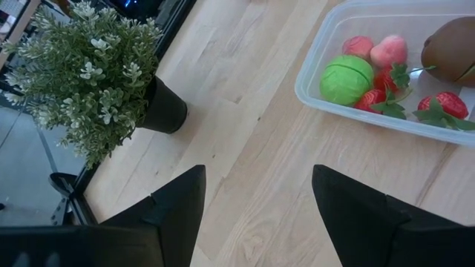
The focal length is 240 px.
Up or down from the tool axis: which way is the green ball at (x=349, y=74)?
up

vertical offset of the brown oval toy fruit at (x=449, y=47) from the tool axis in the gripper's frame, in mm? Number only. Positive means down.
-57

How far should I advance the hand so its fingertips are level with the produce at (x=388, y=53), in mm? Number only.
150

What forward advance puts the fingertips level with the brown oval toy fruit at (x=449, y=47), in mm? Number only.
105

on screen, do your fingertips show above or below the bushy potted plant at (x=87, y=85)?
below

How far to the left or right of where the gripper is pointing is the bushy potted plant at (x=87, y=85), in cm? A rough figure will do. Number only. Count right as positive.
-18

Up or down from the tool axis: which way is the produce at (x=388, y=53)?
up

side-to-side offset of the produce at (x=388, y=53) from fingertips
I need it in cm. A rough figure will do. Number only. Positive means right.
13

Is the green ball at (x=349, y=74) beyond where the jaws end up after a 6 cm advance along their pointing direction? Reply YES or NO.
YES

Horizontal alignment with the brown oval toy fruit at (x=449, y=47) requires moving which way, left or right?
right

